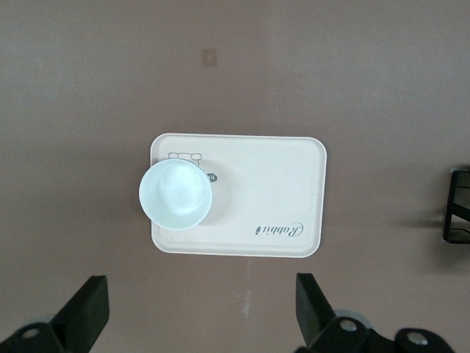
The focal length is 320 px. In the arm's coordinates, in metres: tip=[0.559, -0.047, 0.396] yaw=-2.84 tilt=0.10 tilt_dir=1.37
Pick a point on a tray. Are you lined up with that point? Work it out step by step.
Tray: at (267, 180)
Going straight down, the gripper lands at: (228, 155)
Gap right in the image ≈ 0.067 m
Gap up in the image ≈ -0.046 m
Image right, in the arm's axes = (cos(yaw), sin(yaw)) = (cos(-2.84), sin(-2.84)) = (-0.955, -0.297)
Image up, in the arm's axes = (-sin(yaw), cos(yaw)) = (0.297, -0.955)
Move = gap right * image right + gap up * image up = 0.067 * (-0.955, -0.297) + (-0.046) * (0.297, -0.955) = (-0.078, 0.024) m
Target = tip + move = (0.559, -0.047) + (-0.078, 0.024) = (0.481, -0.023) m
Distance to move = sqrt((-0.078)^2 + 0.024^2) = 0.082 m
Lined up (within 0.02 m)? 0.082 >= 0.02, so no
